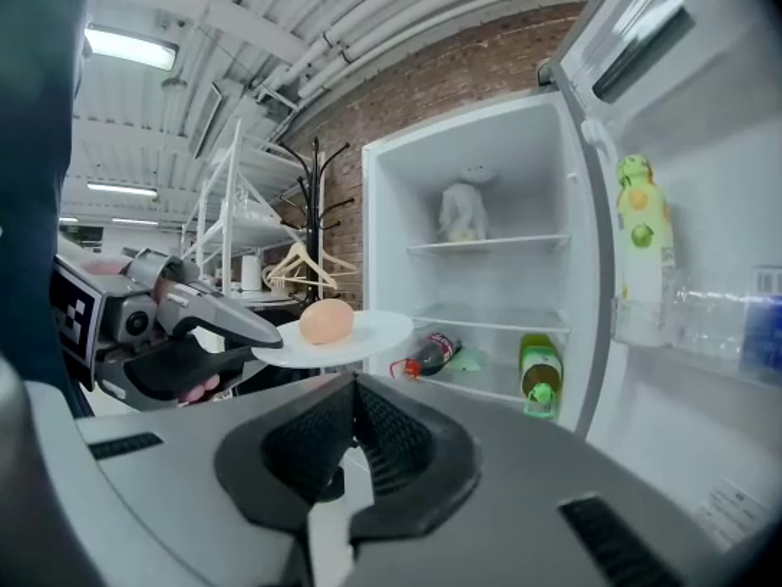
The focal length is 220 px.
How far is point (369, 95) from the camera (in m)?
1.25
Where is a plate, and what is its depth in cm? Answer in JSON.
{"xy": [366, 333], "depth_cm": 19.4}
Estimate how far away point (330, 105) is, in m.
1.51
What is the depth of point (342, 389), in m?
0.09
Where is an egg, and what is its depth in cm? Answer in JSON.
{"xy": [326, 322], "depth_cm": 18.8}
